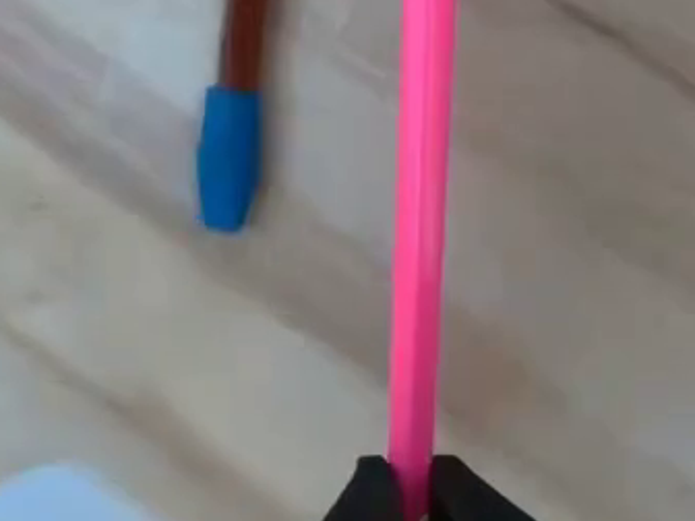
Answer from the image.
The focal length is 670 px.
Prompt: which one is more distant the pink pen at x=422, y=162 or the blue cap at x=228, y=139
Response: The blue cap

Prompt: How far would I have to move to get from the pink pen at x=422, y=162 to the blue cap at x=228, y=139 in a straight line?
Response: 4 centimetres

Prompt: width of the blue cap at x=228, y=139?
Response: 1 centimetre

